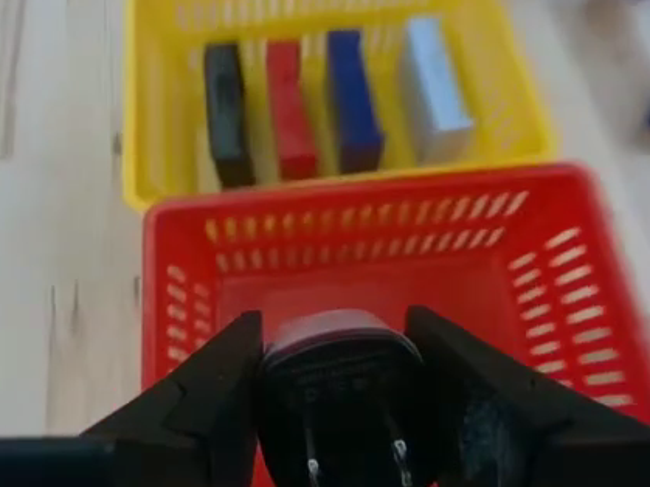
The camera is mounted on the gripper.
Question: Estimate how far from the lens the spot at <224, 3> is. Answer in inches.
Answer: Depth: 8.7 in.

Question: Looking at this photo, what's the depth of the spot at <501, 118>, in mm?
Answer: Maybe 204 mm.

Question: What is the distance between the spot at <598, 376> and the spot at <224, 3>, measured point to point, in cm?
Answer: My estimate is 20.9 cm.

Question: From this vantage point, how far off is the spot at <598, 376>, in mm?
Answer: 172 mm from the camera.

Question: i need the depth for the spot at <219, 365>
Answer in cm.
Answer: Estimated at 7.6 cm.

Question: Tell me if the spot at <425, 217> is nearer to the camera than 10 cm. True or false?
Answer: False

